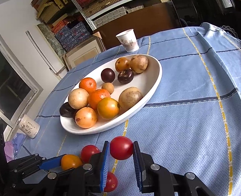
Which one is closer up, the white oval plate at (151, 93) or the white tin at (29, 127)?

the white oval plate

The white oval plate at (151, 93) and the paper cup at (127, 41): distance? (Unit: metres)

~0.320 metres

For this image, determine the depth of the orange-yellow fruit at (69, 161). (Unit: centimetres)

~14.9 centimetres

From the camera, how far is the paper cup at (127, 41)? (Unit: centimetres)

~40.9 centimetres

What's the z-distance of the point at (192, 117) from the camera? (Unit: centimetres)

~14.5 centimetres

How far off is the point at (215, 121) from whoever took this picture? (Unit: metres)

~0.121 metres

